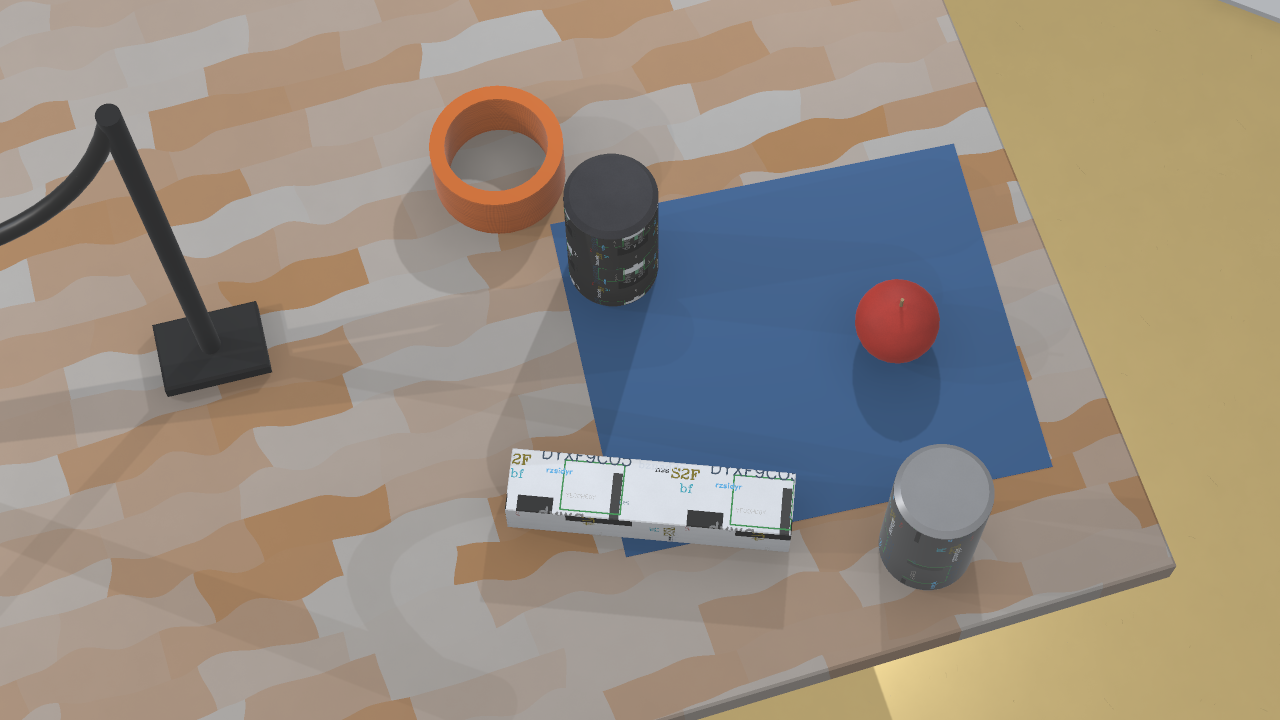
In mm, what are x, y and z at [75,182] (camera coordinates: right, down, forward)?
(-343, -108, 1429)

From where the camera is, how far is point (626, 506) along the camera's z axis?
1621mm

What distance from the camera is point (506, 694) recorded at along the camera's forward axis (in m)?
1.610

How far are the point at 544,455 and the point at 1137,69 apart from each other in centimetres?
146.3

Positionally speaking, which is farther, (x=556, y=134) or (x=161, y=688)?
(x=556, y=134)

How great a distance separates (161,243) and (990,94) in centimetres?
154.2

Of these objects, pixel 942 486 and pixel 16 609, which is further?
pixel 16 609

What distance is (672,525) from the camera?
1.618 m

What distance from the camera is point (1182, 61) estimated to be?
9.415 ft

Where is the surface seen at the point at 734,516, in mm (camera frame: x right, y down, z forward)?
(65, 108, 1618)

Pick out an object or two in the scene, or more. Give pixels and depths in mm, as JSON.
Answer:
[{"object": "can", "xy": [612, 229], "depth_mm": 1610}]

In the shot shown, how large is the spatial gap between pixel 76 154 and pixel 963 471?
71.5 cm

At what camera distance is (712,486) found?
162.7 centimetres

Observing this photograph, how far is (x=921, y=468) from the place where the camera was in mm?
1542

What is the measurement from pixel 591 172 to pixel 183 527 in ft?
1.252

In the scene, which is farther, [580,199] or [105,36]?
[105,36]

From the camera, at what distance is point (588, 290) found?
1.703 metres

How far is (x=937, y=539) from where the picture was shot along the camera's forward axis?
1.530 meters
